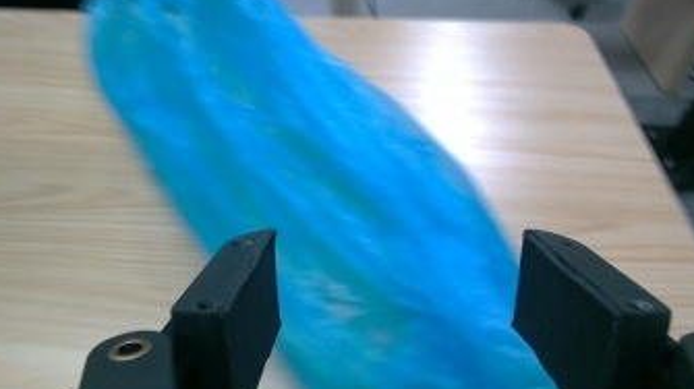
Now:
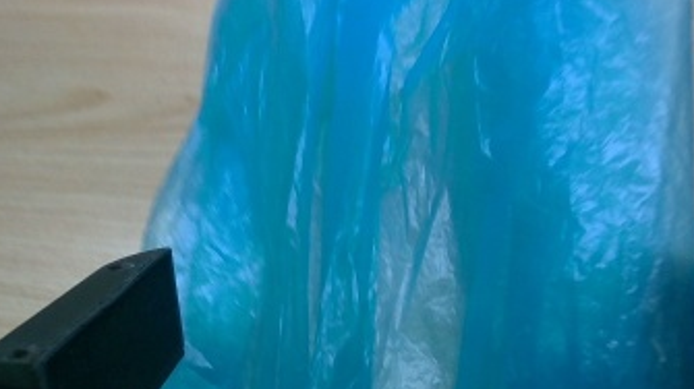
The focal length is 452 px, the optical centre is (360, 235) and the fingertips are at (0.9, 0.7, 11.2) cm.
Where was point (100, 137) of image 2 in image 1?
[61, 211]
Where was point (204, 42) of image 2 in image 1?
[129, 157]
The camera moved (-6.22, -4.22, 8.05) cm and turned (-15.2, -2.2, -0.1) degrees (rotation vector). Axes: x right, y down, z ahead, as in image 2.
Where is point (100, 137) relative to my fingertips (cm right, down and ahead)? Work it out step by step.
In image 1: (61, 211)
Lens distortion: small
With the camera's turn undone = (61, 211) rotated by (15.2, 2.2, 0.1) degrees = (71, 88)
Parallax in y = 88 - 137 = -49 px
Pixels from centre = 88 - 235 = -147 px
Depth = (focal length × move down - pixels from centre × move ahead) / parallax = (452 × (-4.22) - (-147) × 8.05) / (-49) = (-1907.44 - (-1183.35)) / (-49) = -724.09 / (-49) = 14.8 cm
Right of the camera = (x - centre x) × depth / focal length = (100 - 360) × 14.8 / 452 = -8.5 cm
Down from the camera = (y - centre y) × depth / focal length = (137 - 235) × 14.8 / 452 = -3.2 cm
From the fingertips = (right, down, depth) - fingertips = (-8.5, -3.2, 14.8) - (0.9, 0.7, 11.2) = (-9.4, -3.9, 3.6) cm
Is that point where the fingertips would close? no
